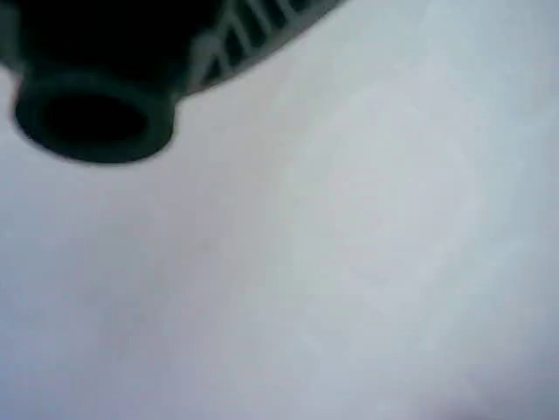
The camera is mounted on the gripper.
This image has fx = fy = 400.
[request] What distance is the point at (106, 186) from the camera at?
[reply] 27.4 centimeters
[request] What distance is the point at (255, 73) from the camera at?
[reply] 28.2 centimeters
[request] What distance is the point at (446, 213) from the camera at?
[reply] 25.6 centimeters
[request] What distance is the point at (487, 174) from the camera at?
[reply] 25.9 centimeters
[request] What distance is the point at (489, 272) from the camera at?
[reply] 24.7 centimeters
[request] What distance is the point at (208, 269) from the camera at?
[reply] 25.8 centimeters
